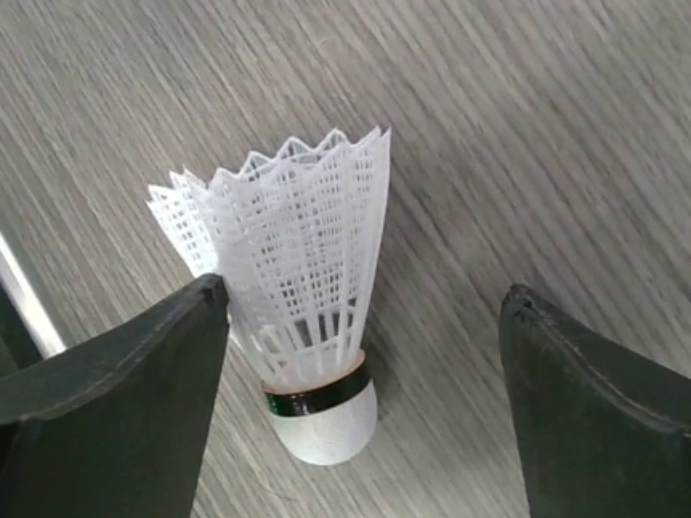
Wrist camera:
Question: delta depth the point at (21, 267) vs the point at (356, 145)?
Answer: 5.8 centimeters

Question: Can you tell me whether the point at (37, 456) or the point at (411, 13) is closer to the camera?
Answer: The point at (37, 456)

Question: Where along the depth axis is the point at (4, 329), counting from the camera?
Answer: 20.4 centimeters

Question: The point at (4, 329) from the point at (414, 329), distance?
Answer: 13.3 centimeters

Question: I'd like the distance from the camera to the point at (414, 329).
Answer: 16.1 centimeters

